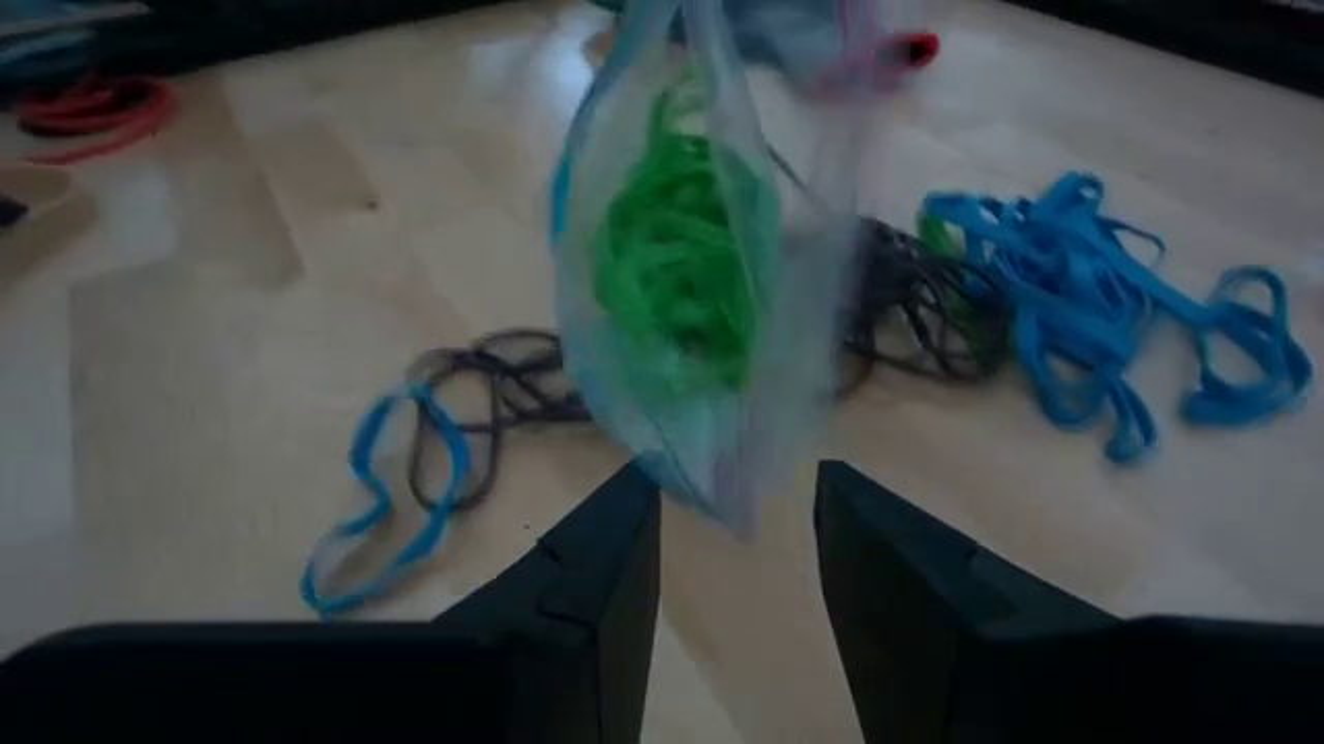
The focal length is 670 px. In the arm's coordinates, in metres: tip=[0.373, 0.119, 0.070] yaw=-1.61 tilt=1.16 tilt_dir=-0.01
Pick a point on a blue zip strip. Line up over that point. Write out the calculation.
Blue zip strip: at (1091, 298)
Going straight down, the gripper lands at: (731, 675)
Gap right in the picture ≈ 0.131 m
Gap up in the picture ≈ 0.117 m
Picture right, in the arm's axes = (cos(yaw), sin(yaw)) = (cos(-1.61), sin(-1.61)) = (-0.039, -0.999)
Picture up, in the arm's axes = (-sin(yaw), cos(yaw)) = (0.999, -0.039)
Move = gap right × picture right + gap up × picture up = 0.131 × (-0.039, -0.999) + 0.117 × (0.999, -0.039) = (0.112, -0.135) m
Target = tip + move = (0.373, 0.119) + (0.112, -0.135) = (0.485, -0.016) m
Distance to move = √(0.112² + (-0.135)²) = 0.175 m
Lined up before the move (within 0.02 m)? 0.175 ≥ 0.02, so no
